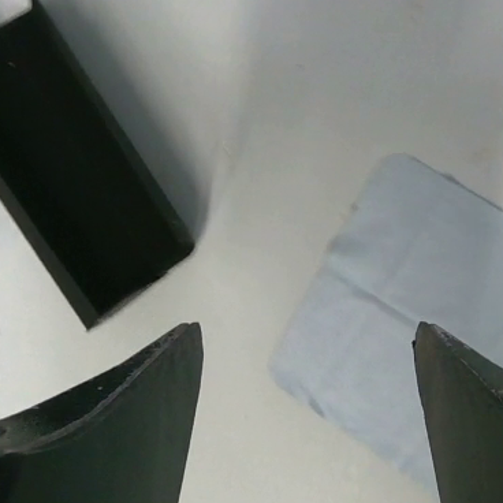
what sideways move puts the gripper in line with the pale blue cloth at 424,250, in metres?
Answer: 0.051 to the right
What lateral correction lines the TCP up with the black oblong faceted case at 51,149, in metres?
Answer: 0.138 to the left
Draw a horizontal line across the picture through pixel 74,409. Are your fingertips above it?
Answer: yes
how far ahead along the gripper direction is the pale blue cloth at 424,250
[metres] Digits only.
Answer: 0.077
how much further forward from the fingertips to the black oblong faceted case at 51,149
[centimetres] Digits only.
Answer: 15.0
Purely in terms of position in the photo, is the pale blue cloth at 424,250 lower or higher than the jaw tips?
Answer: higher
